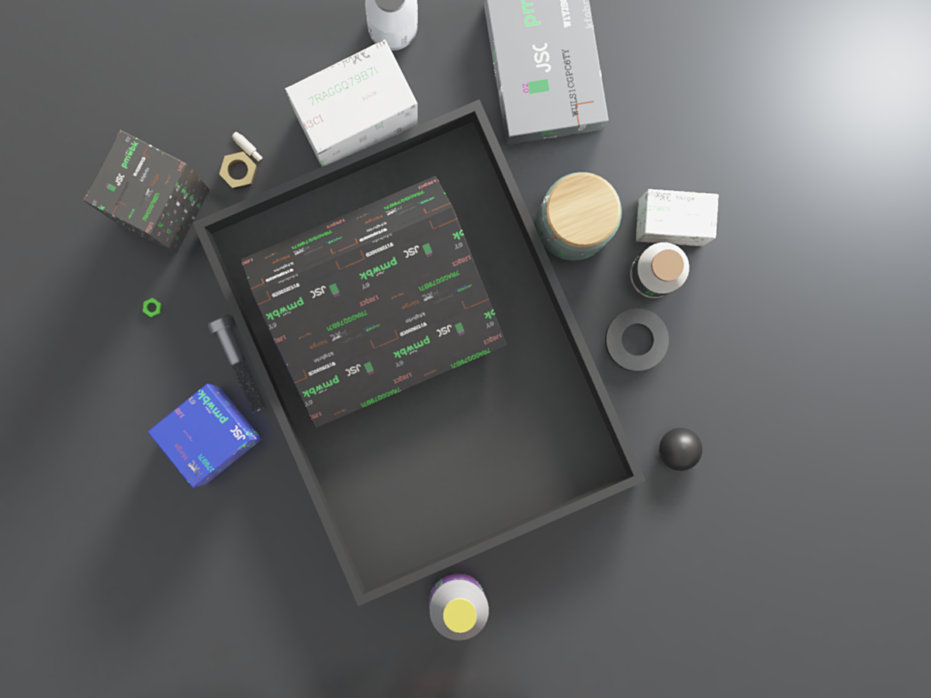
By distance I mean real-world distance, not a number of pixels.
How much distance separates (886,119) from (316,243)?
0.593 m

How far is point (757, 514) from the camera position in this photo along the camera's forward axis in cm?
210.4

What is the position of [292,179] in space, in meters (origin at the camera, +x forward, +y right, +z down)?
(2.107, -0.173, -0.169)

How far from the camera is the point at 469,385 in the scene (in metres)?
2.100

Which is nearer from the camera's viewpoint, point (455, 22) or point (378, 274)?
point (378, 274)

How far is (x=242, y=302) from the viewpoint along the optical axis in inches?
82.63

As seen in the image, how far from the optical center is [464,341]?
6.667 feet

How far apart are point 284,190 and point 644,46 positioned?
39.4 centimetres

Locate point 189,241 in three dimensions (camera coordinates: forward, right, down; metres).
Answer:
(2.103, -0.274, -0.107)

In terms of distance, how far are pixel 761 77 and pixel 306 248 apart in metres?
0.499

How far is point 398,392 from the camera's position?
2099 mm

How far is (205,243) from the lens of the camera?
2028 millimetres

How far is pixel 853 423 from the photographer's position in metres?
2.110

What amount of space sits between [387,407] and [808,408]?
1.374 ft

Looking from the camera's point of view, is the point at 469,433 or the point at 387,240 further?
the point at 469,433

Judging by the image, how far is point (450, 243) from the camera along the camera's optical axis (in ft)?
6.478
